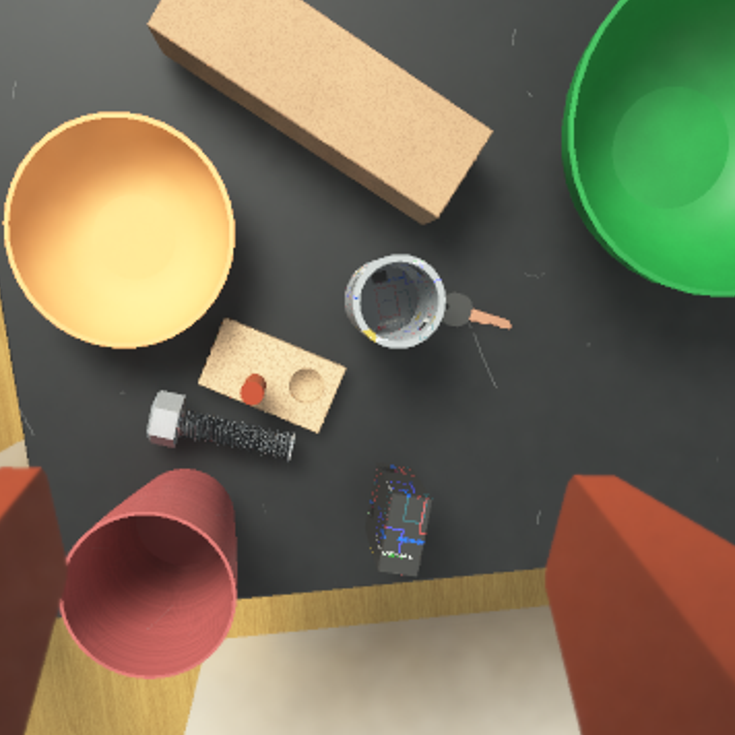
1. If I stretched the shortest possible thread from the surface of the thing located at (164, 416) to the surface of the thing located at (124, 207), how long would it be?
4 centimetres
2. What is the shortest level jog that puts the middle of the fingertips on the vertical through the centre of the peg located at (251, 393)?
4 centimetres
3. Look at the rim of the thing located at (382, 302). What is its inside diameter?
5 centimetres
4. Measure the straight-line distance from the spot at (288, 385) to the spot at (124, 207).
16 centimetres
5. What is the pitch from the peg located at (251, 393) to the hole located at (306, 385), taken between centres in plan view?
3 centimetres
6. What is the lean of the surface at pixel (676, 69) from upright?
71°
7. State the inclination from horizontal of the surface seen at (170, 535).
0°
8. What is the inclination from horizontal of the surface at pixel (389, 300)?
0°
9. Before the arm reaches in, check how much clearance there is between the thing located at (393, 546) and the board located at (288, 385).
5 centimetres
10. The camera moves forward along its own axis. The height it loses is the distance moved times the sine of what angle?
82°
